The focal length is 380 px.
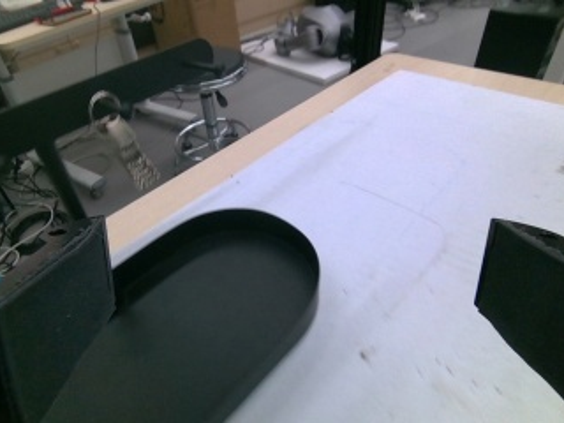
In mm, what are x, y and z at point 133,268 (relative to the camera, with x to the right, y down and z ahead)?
(-134, 52, 335)

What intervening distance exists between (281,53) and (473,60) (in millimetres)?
1172

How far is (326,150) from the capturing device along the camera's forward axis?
496 millimetres

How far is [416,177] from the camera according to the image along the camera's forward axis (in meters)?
0.45

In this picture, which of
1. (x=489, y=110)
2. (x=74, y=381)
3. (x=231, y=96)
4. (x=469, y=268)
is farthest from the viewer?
(x=231, y=96)

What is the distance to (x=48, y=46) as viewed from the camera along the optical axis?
1.56 meters

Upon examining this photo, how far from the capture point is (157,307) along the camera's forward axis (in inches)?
12.81

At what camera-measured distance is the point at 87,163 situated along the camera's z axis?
68.88 inches

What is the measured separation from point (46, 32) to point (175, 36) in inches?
48.01

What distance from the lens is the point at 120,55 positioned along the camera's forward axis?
1.83 meters

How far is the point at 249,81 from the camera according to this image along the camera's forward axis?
233.3 cm

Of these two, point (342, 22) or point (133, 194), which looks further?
point (342, 22)

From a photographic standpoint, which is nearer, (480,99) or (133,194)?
(480,99)

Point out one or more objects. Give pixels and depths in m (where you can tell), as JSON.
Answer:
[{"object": "key", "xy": [129, 154]}, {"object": "tray", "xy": [296, 256], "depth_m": 0.354}]

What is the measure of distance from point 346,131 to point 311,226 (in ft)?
0.63

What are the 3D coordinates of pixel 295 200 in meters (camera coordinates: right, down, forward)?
(0.014, -0.013, 0.425)

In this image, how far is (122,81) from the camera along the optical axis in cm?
22.6

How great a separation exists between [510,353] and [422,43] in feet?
9.17
